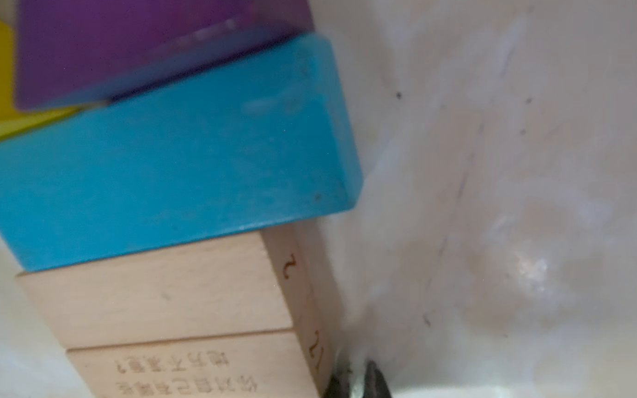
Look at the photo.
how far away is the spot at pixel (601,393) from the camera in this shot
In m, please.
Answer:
around 0.073m
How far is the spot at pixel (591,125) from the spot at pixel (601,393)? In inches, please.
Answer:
around 2.7in
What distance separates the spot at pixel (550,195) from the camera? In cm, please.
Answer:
around 6.1cm
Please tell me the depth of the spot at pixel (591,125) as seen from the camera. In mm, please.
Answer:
around 55mm
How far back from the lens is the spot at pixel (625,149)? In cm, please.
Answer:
around 5.5cm
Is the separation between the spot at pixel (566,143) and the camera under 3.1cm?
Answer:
no
